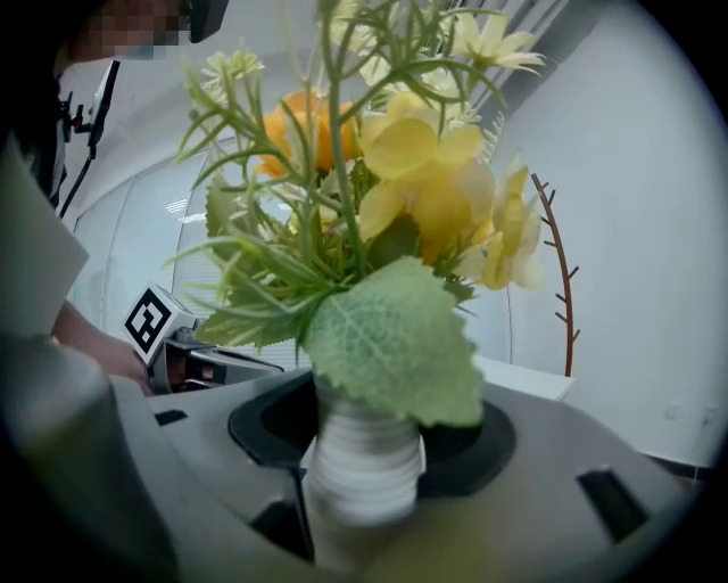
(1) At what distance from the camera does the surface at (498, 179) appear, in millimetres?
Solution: 1224 mm
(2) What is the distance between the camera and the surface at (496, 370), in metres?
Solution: 0.649 m
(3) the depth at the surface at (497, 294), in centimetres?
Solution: 105.6 cm
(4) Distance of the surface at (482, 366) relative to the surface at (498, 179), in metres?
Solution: 1.650 m
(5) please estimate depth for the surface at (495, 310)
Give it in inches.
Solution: 40.7 in
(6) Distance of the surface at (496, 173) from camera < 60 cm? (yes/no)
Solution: no
